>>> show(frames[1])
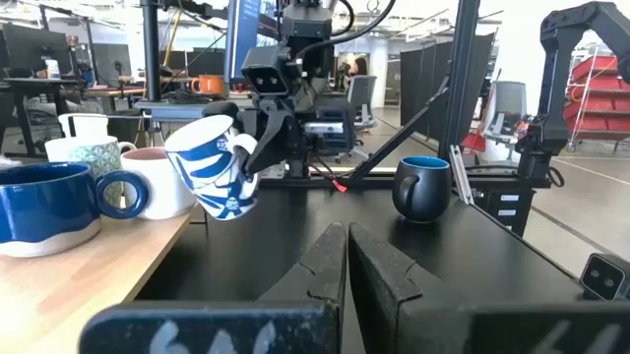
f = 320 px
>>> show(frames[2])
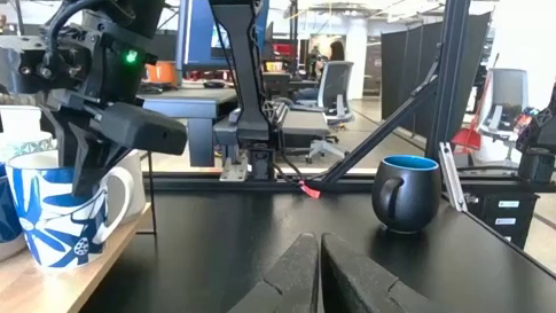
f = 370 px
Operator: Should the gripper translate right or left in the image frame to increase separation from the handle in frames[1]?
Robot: right
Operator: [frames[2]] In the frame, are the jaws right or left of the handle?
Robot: right
